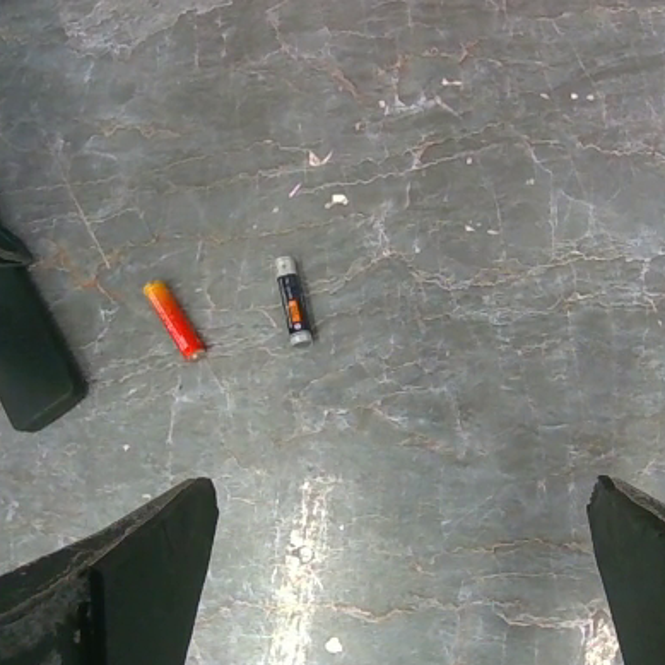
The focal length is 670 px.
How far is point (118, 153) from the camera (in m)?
0.344
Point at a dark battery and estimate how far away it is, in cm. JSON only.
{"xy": [293, 294], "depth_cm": 30.4}
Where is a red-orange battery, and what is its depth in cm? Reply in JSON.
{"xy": [166, 308], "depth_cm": 31.5}
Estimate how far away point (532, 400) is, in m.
0.287
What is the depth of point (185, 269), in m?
0.326
